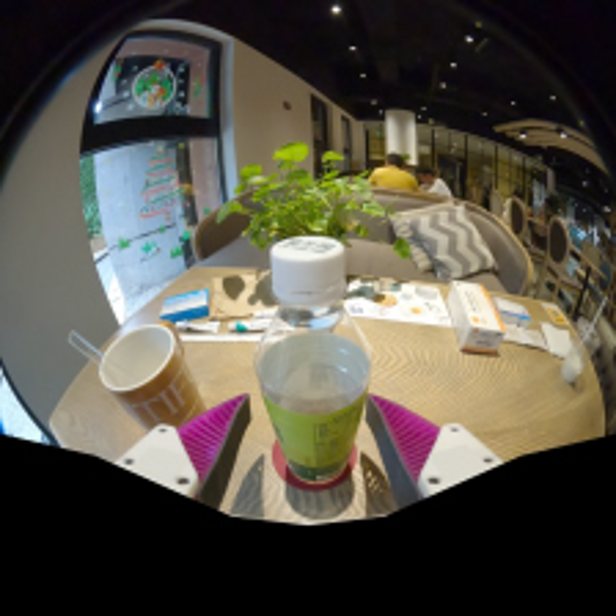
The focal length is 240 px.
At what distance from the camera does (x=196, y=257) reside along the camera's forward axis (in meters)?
1.187

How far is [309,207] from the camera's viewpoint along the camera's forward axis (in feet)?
1.278

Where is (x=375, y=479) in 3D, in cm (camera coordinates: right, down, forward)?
(6.6, 17.4, 18.7)

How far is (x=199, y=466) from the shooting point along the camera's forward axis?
70 millimetres

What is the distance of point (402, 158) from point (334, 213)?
2.178m

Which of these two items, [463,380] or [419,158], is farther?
[419,158]

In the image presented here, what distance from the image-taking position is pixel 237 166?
1.521 meters

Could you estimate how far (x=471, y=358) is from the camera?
1.027ft

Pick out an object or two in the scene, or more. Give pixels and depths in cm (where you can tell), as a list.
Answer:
- paper cup (147, 369): 21.0 cm
- wooden counter (510, 378)
- leafy potted plant (309, 199): 39.2 cm
- plastic bottle (312, 380): 9.9 cm
- white screw cap (309, 270): 8.8 cm

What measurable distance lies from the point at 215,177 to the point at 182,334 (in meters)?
1.563

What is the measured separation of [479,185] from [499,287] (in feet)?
17.411

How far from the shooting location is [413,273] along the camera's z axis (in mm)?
1033

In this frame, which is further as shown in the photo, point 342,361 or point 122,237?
point 122,237

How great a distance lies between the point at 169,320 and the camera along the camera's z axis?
0.417 meters

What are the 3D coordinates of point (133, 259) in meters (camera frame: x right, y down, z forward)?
(-0.917, -0.244, 0.982)

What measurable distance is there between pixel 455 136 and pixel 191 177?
19.172ft

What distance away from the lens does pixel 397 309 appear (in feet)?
1.431

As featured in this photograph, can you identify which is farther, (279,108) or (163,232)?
(279,108)
